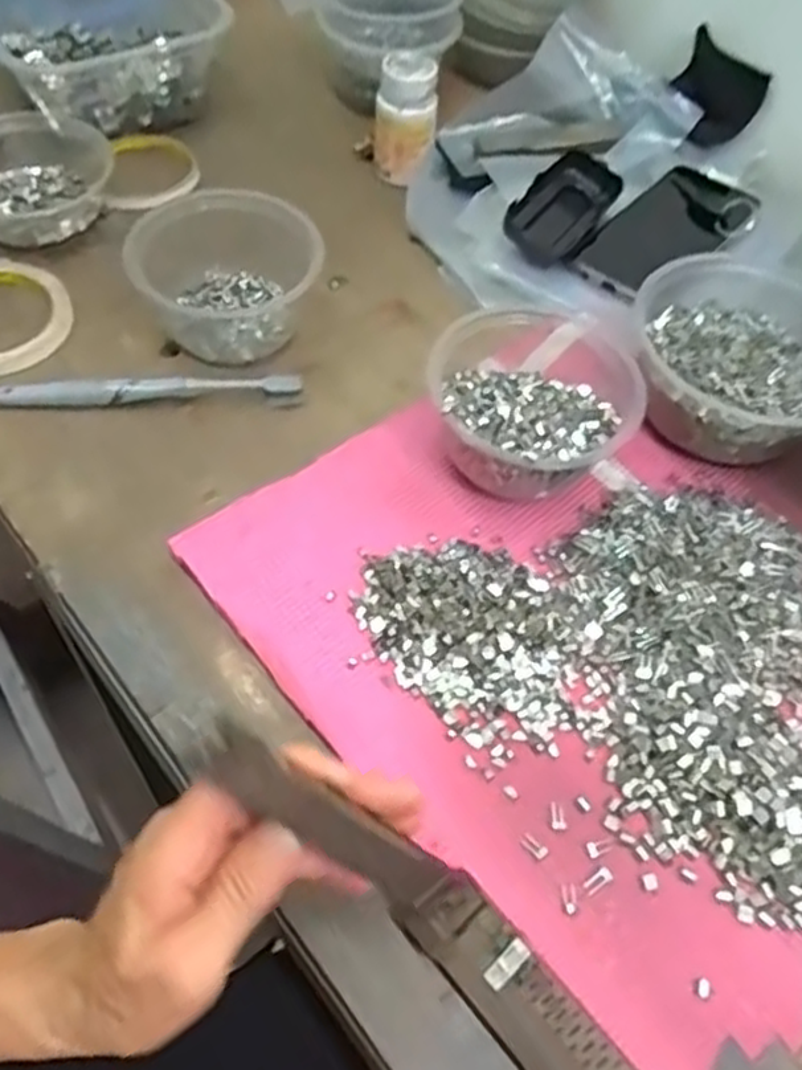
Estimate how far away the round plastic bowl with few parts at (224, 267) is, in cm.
54.1
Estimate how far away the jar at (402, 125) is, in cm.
63.4
